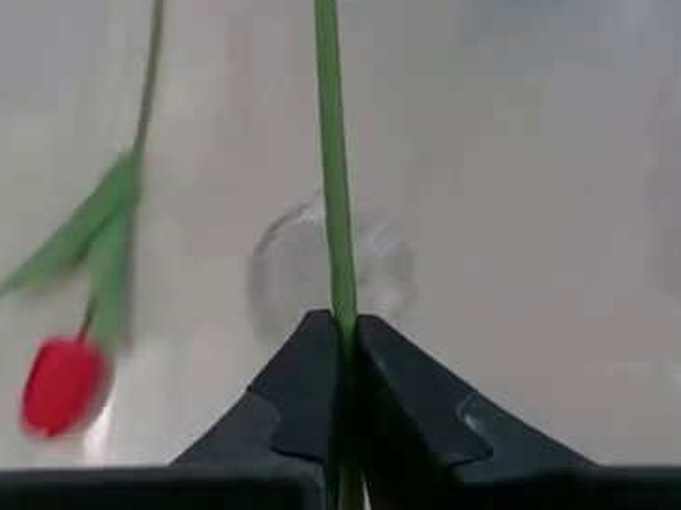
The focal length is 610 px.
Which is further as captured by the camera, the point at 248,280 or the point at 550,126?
the point at 550,126

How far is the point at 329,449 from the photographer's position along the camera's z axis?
2.53 inches

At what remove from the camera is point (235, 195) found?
1.079 ft

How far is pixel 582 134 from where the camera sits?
14.46 inches

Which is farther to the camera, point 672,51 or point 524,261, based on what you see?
point 672,51

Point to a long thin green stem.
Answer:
[323,104]

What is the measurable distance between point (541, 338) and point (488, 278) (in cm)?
4.1

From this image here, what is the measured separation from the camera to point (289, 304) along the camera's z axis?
31.9 centimetres

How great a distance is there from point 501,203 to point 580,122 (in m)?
0.074

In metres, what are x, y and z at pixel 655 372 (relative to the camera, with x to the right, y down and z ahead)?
(0.167, 0.062, 0.339)

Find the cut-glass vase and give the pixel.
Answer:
(284, 254)

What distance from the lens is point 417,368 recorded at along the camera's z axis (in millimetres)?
84

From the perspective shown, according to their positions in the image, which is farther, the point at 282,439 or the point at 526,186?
the point at 526,186

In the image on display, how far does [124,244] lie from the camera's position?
1.000 ft

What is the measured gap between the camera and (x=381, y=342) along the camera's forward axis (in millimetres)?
94

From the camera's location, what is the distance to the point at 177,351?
0.998ft

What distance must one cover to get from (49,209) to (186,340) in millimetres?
102

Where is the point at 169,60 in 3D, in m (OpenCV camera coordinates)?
(-0.099, -0.112, 0.342)

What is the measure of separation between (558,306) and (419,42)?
173mm
